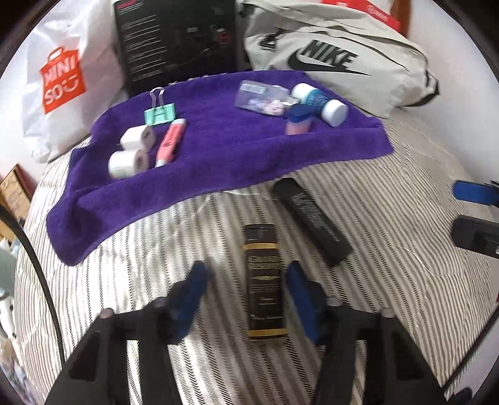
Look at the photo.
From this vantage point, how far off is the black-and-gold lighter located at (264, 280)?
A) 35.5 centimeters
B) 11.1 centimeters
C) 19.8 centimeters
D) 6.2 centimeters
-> B
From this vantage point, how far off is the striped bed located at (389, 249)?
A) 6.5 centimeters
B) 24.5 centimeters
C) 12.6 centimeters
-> C
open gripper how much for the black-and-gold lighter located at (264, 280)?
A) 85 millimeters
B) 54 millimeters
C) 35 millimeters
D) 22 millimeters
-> D
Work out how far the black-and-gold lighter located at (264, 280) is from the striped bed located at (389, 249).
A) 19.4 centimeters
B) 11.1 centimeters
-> B
